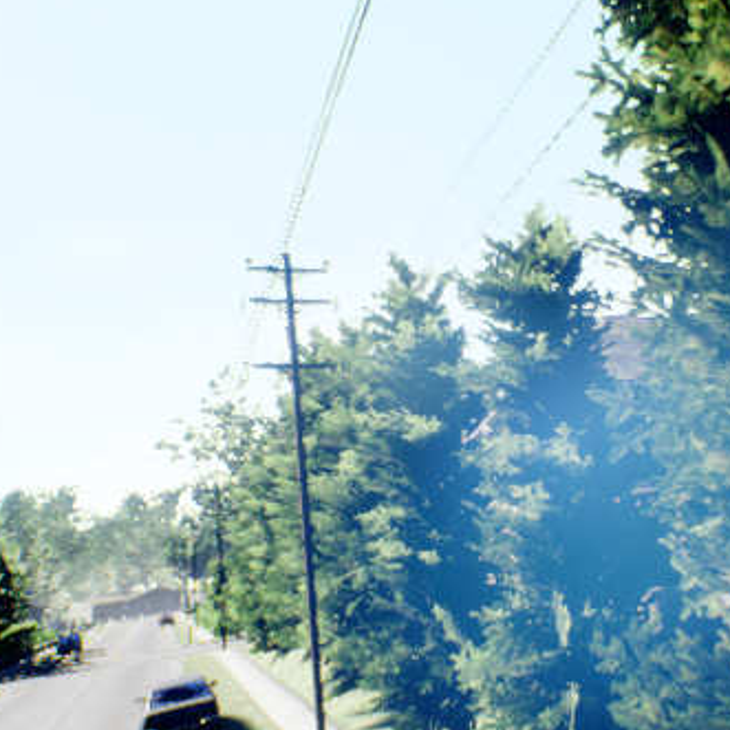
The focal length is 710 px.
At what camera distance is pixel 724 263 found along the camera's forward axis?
231 inches

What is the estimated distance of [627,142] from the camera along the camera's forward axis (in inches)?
266

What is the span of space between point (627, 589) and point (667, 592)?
9345mm

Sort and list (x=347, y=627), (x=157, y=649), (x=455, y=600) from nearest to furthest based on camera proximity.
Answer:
(x=455, y=600) < (x=347, y=627) < (x=157, y=649)

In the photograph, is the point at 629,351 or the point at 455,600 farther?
the point at 629,351

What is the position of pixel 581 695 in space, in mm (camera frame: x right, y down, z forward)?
(2862, 4371, 8828)

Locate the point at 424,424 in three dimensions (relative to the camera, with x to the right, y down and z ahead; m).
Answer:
(1.32, 1.25, 14.56)

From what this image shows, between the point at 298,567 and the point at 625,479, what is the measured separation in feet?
54.1

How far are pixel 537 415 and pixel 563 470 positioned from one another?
1494 mm

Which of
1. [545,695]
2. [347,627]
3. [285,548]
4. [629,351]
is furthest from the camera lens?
[285,548]

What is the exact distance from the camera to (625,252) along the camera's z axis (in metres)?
6.95

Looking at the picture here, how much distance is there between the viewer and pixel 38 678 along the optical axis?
4876 cm

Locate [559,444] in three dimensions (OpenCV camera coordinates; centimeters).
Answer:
(276, 113, 958)

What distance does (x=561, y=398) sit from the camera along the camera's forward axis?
33.0 ft

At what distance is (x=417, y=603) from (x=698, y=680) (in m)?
9.72

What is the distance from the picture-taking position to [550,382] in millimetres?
10408

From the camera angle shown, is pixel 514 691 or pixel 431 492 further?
pixel 431 492

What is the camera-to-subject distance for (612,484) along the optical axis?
32.2ft

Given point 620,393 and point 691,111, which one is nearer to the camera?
point 691,111

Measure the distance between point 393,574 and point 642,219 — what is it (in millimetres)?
10006

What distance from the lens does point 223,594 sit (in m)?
45.8

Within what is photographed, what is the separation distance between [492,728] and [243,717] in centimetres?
1466

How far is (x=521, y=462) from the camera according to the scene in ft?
31.3
